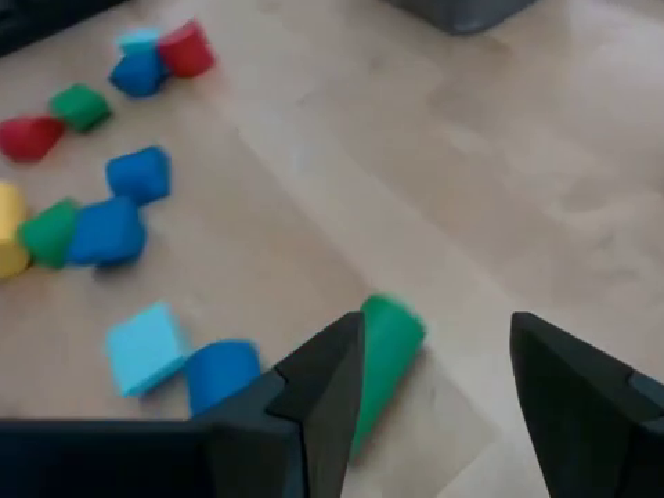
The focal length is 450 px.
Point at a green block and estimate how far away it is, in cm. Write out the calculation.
Position in the image: (47, 230)
Edge pixels: (37, 262), (53, 205)
Size in pixels = √((53 − 37)² + (262 − 205)²) = 59 px
Actual size ≈ 3.4 cm
Distance = focal length × actual size ÷ size in pixels = 450 × 3.4 ÷ 59 = 25.9 cm
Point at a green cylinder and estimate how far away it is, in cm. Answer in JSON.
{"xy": [394, 325], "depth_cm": 17.6}
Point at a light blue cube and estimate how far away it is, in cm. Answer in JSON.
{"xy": [148, 346], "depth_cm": 19.9}
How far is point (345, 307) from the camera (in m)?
0.215
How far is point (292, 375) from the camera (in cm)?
7.1
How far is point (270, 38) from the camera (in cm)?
37.9
